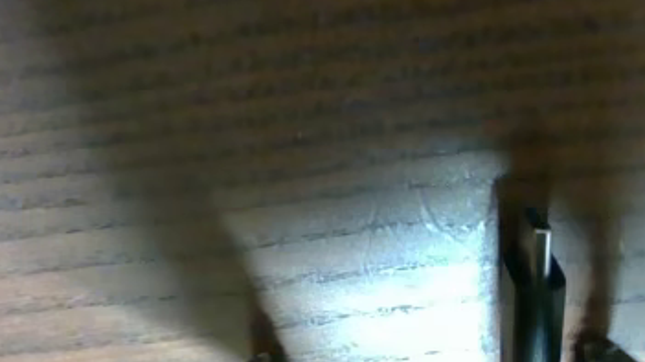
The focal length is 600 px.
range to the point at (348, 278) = 3.2 inches
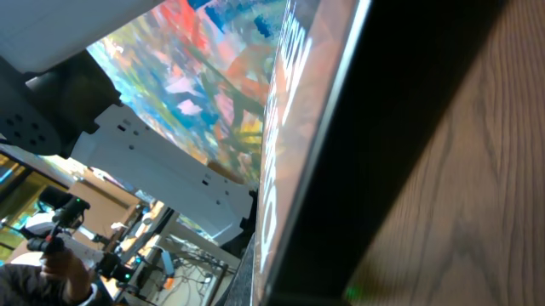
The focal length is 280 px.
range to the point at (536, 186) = 10.5 inches
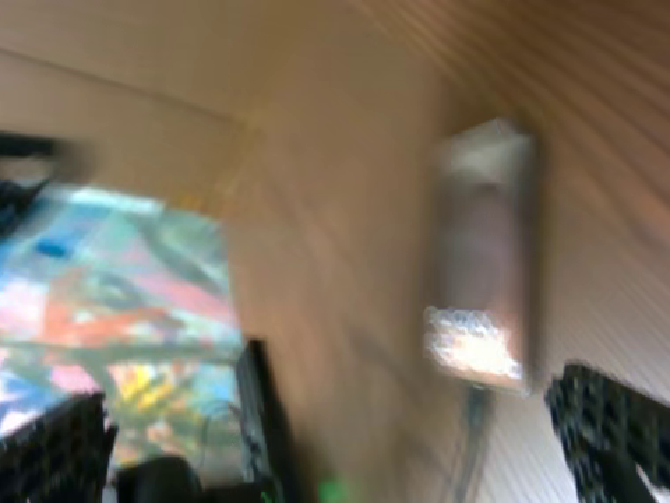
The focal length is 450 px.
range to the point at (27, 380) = 41.8 inches
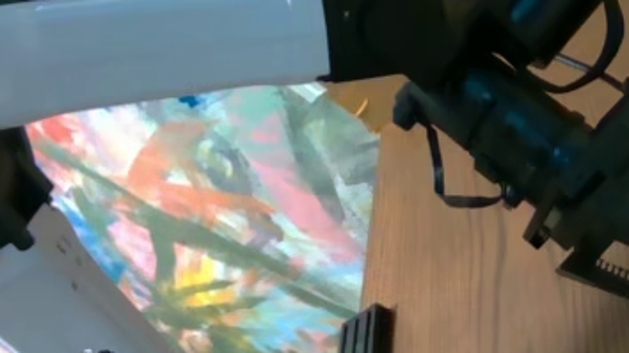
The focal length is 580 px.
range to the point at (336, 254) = 45.0 inches
